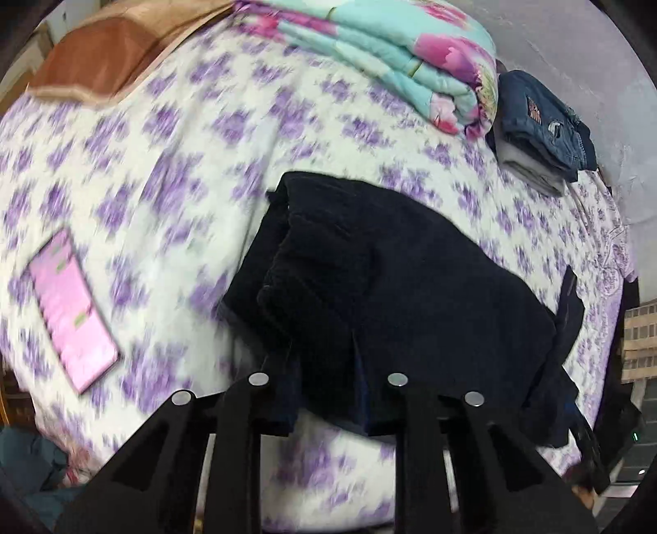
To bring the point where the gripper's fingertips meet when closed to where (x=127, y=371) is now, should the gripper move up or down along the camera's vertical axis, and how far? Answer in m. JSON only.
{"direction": "down", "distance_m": 0.048}

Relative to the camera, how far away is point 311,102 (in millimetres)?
239

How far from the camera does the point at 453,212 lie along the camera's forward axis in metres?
0.26

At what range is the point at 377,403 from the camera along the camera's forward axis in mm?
67

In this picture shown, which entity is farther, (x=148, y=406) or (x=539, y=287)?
(x=539, y=287)

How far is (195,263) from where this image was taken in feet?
0.58

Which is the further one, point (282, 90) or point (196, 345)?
point (282, 90)

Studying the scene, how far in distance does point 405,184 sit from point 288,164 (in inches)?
4.92

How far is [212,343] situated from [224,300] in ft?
0.13

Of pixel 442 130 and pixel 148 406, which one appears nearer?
pixel 148 406

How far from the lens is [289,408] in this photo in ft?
0.22

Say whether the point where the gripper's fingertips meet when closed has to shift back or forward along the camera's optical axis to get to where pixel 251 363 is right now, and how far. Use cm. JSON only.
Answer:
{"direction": "forward", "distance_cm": 4.5}

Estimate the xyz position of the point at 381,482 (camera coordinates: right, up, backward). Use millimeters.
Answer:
(53, -204, -176)

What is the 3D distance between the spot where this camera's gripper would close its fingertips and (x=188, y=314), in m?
0.11

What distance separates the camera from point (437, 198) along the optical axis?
260 mm

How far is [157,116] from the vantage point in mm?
183

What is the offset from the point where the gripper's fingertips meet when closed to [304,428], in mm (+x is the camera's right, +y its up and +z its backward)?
(-17, -93, -46)

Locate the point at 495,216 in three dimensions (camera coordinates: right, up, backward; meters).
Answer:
(0.246, 0.079, -0.304)

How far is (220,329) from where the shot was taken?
0.17 m

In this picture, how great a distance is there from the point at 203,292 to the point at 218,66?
268mm

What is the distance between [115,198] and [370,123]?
11.16 inches

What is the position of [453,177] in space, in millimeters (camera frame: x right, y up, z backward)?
(160, 117, -275)

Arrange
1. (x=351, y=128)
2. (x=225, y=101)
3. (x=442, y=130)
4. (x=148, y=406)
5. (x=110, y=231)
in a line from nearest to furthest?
1. (x=148, y=406)
2. (x=110, y=231)
3. (x=225, y=101)
4. (x=351, y=128)
5. (x=442, y=130)

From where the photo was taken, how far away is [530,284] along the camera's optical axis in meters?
0.31

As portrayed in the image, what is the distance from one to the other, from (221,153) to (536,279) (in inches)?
18.57

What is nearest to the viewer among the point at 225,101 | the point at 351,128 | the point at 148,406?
the point at 148,406

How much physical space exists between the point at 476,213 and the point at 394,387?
29.3 cm
